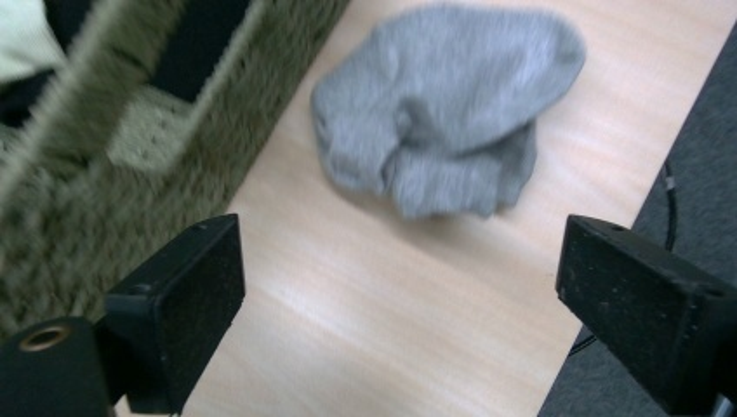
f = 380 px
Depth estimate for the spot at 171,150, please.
0.140 metres.
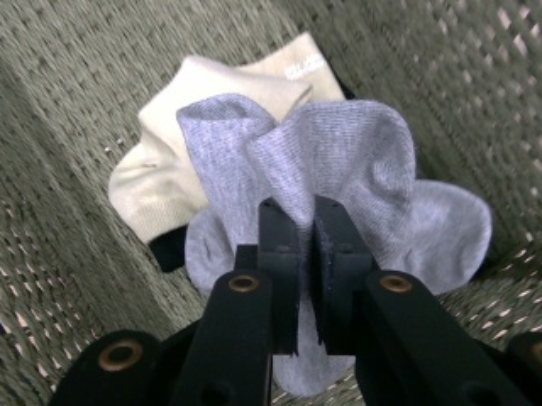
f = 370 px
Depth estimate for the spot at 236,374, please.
0.050 metres.
